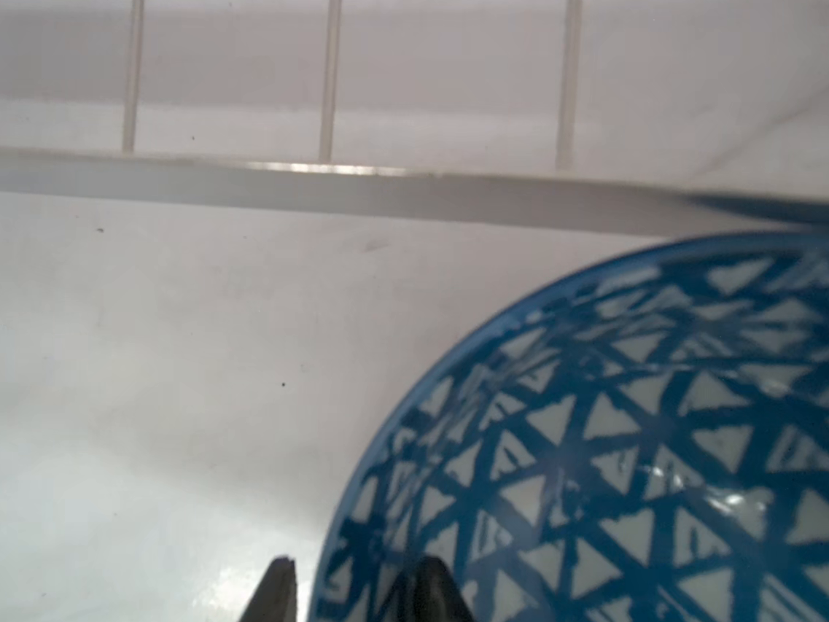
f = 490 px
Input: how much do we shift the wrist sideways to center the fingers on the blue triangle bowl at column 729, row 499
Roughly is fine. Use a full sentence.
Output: The side offset from the fingertips to the blue triangle bowl at column 729, row 499 works out to 8 cm to the right.
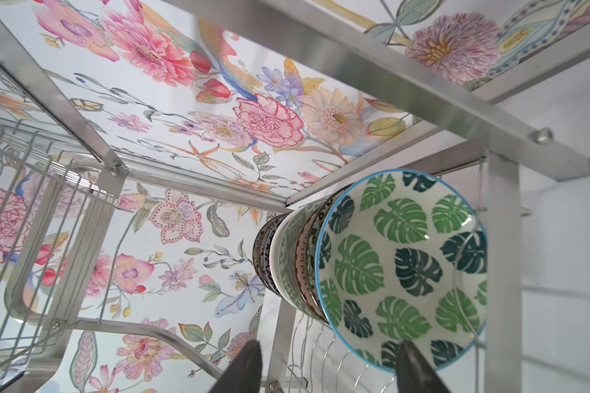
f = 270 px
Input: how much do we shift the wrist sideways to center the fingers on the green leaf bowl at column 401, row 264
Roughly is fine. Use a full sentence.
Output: The side offset from the fingertips to the green leaf bowl at column 401, row 264 works out to 6 cm to the right.
